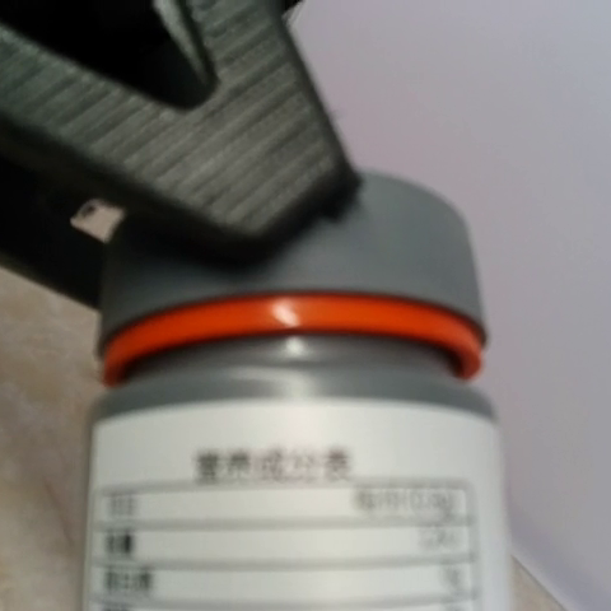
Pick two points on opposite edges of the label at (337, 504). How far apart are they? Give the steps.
True size: about 4.3 cm
Edges: (91, 504), (502, 504)
Size in the image = 502 - 91 = 411 px
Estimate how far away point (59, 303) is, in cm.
59.6
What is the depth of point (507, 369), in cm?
66.5
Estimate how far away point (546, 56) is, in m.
0.64
